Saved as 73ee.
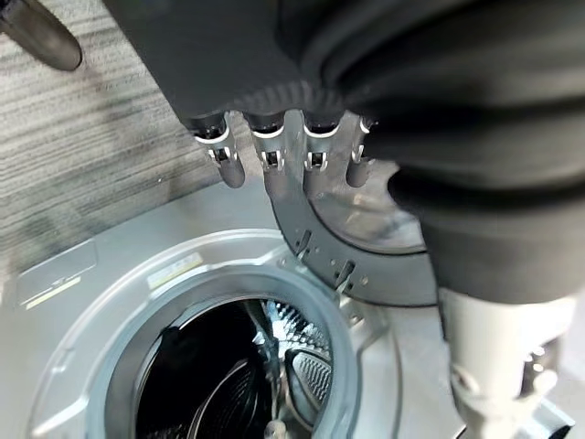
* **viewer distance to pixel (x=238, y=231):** 490 millimeters
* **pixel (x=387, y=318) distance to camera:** 364 millimeters
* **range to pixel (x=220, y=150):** 139 millimeters
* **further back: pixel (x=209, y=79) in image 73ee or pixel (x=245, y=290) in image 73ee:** pixel (x=245, y=290) in image 73ee
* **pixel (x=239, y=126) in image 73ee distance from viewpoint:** 574 millimeters
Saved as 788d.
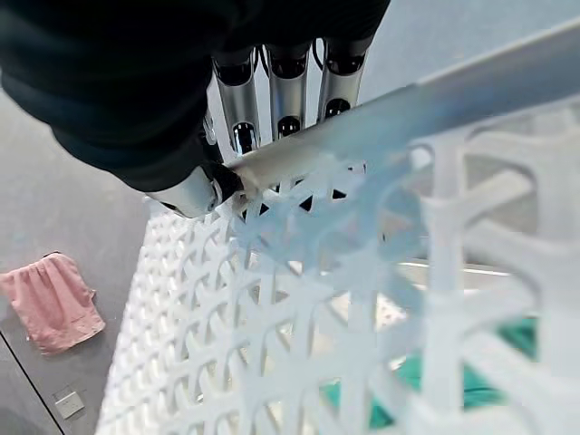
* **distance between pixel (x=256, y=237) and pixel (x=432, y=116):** 63 millimeters
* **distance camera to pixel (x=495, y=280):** 43 millimeters
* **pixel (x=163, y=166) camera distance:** 70 millimeters
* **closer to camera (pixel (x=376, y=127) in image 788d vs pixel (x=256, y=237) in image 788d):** pixel (x=376, y=127) in image 788d
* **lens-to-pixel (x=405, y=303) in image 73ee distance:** 305 millimeters
